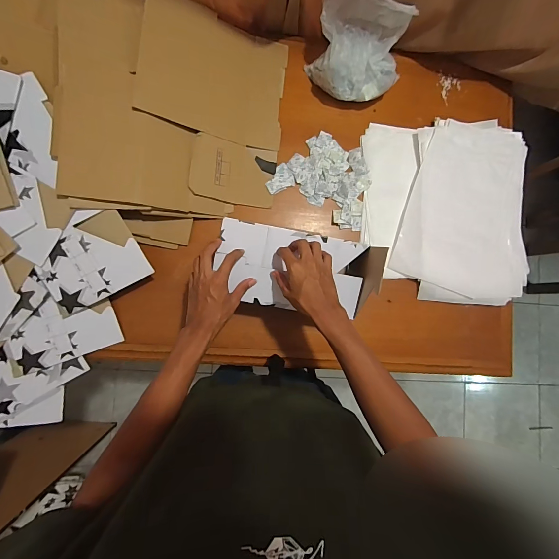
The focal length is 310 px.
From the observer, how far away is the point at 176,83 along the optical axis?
65.8 centimetres

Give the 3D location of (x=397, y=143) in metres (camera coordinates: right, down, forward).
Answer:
(0.287, -0.332, 0.738)

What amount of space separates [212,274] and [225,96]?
0.47m

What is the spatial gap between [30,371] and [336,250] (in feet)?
2.13

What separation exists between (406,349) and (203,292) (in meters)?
0.51

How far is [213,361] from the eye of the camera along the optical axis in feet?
2.33

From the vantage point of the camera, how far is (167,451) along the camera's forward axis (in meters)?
0.40

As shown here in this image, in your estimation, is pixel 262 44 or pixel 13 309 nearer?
pixel 13 309

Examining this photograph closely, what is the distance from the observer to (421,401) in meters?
1.53

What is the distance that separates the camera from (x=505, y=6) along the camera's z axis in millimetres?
561

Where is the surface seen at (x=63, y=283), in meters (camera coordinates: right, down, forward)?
(-0.415, 0.006, 0.623)

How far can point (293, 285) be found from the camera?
49.4 cm

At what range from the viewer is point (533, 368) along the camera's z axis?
1596 mm

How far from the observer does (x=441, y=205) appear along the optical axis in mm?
723

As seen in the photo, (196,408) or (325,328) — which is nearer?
(196,408)

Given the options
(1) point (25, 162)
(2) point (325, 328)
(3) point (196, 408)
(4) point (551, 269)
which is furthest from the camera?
(4) point (551, 269)

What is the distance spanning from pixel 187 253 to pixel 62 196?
246 millimetres

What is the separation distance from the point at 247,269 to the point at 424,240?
0.42 m

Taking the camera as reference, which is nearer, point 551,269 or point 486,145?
point 486,145

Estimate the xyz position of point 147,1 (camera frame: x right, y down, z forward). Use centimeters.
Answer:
(-25.8, -54.6, 60.4)

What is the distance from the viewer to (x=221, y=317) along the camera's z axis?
518 millimetres

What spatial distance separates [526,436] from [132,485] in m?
1.93

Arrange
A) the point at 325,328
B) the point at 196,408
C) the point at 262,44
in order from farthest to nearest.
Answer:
the point at 262,44 → the point at 325,328 → the point at 196,408
